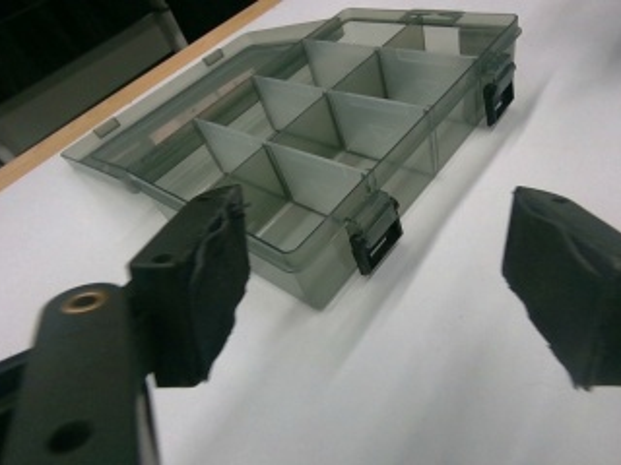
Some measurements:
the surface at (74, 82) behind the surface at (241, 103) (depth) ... 130.4 centimetres
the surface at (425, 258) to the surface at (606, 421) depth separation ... 6.3 centimetres
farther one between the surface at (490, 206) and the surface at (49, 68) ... The surface at (49, 68)
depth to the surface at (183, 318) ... 7.8 centimetres
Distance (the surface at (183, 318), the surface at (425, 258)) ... 13.0 centimetres
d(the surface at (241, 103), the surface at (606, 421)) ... 24.3 centimetres
